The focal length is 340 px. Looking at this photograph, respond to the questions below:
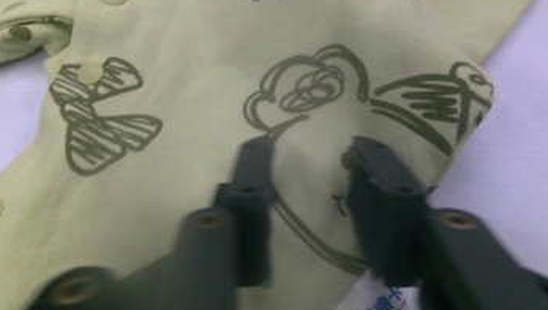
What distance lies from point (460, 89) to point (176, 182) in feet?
0.252

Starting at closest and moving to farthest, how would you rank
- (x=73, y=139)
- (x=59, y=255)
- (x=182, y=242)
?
(x=182, y=242) → (x=59, y=255) → (x=73, y=139)

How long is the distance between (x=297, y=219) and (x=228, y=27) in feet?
0.230

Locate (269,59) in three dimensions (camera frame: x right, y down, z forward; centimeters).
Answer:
(-0.1, -2.9, 10.5)

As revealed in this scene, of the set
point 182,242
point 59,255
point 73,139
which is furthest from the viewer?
point 73,139

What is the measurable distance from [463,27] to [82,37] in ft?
0.472

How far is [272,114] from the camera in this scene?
3.91 inches

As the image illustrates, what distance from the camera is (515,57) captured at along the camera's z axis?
0.131 metres

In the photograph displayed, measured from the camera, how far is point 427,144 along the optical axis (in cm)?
8.8

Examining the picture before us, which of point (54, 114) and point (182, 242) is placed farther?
point (54, 114)

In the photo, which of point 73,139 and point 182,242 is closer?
point 182,242

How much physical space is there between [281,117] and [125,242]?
0.171 feet

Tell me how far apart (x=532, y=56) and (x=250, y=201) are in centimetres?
13.2

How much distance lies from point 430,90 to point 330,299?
0.058 m

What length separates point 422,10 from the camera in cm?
9.6

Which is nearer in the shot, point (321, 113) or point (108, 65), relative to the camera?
point (321, 113)

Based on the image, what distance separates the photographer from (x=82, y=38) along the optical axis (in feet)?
0.405

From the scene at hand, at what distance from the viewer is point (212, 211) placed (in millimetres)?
70

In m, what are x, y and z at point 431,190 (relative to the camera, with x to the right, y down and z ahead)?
(0.042, 0.009, 0.091)

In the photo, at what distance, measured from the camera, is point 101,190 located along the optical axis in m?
0.090

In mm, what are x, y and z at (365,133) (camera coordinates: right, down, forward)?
(25, -6, 94)

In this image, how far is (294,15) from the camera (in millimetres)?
102

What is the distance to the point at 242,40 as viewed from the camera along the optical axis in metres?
0.110
